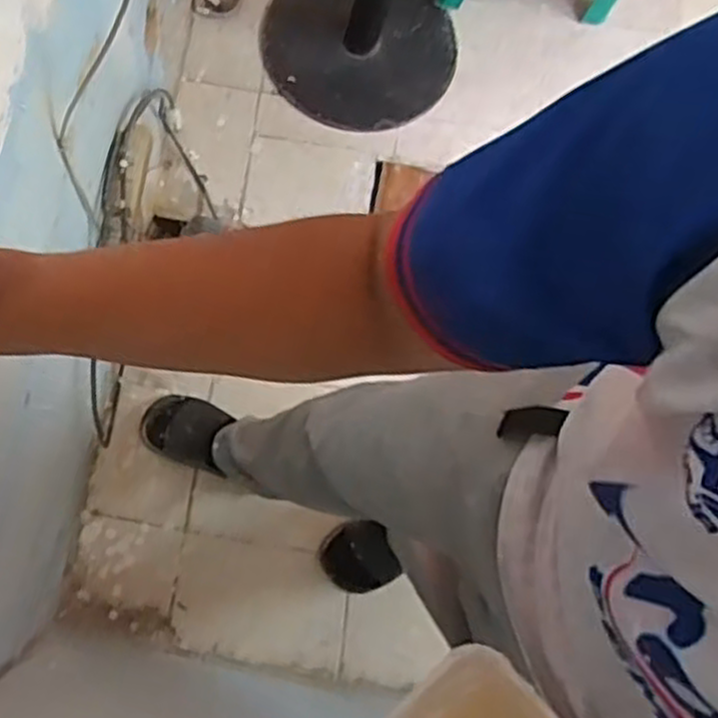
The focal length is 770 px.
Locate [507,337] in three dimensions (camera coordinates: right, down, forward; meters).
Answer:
(0.062, -0.013, 0.360)

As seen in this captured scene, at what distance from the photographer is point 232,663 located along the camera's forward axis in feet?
4.583

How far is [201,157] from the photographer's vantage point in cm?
154.3

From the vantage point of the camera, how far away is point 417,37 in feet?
5.628

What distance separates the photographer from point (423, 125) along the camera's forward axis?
1639 millimetres

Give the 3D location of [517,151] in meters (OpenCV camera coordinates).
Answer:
(0.066, -0.093, 0.342)

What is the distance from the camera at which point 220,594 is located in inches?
56.29

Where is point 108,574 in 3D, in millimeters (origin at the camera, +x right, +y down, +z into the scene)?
(-449, 369, 1367)

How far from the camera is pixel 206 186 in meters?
1.540

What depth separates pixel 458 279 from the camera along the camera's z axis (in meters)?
0.368

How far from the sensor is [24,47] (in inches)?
25.11

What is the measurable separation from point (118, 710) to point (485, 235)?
83.4 cm

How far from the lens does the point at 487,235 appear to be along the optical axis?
1.171 feet
